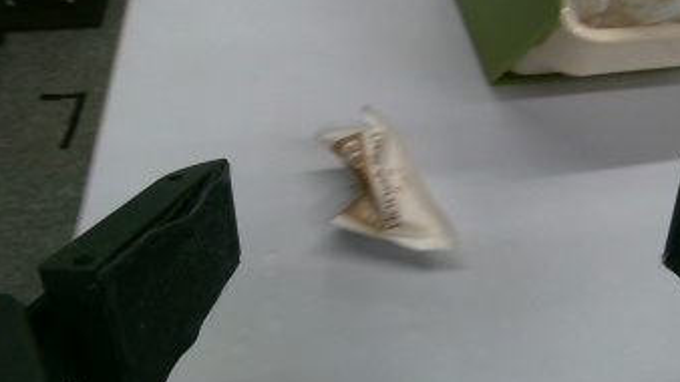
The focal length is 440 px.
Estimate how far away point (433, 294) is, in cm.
16.3
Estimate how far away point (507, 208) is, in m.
0.185
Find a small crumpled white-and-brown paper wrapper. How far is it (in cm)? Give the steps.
Position in the image: (387, 185)
Endpoints: (332, 220), (415, 173)
Apparent size = √((415 − 332)² + (220 − 173)²) = 95 px
Actual size ≈ 3.7 cm
Depth = focal length × actual size / apparent size = 440 × 3.7 / 95 = 17.1 cm
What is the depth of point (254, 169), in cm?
18.5
